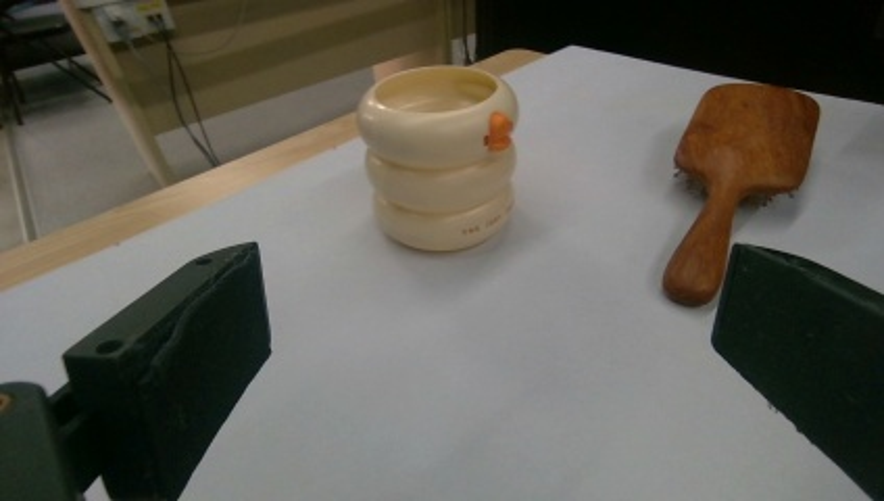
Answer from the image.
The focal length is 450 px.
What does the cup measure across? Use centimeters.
9.7 centimeters

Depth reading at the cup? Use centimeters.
26.5 centimeters

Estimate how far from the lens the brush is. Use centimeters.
31.2 centimeters

